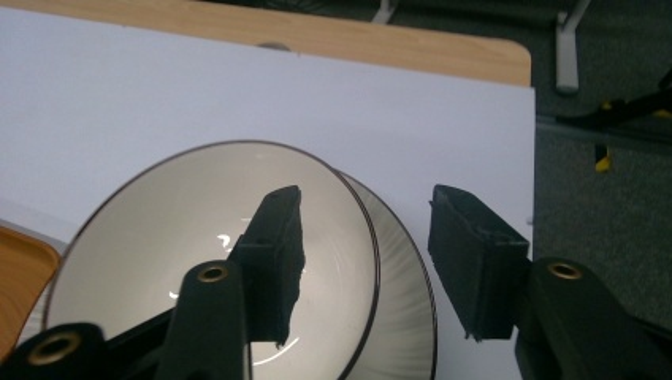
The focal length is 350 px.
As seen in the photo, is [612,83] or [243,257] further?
[612,83]

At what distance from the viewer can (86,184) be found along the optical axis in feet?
0.787

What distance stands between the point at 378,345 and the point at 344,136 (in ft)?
0.477

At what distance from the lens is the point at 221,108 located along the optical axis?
0.276m

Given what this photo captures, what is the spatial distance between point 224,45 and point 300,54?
3.06 inches

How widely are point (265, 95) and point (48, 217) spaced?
0.566 feet

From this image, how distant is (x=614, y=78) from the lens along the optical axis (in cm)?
123.1

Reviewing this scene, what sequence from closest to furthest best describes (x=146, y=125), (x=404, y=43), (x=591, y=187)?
1. (x=146, y=125)
2. (x=404, y=43)
3. (x=591, y=187)

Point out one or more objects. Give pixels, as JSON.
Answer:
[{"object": "white bowl", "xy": [214, 254]}]

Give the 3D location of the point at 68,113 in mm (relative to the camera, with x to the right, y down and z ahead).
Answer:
(-223, -64, 286)

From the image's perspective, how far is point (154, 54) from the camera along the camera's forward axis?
0.328 m

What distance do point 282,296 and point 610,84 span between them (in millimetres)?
1562

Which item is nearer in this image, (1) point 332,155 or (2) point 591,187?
(1) point 332,155

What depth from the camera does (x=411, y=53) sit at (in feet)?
1.088

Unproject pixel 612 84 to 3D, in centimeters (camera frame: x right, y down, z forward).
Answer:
(98.4, -37.4, 121.3)

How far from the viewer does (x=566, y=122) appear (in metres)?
1.101

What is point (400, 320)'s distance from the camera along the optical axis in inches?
6.11

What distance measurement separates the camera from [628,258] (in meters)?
0.834
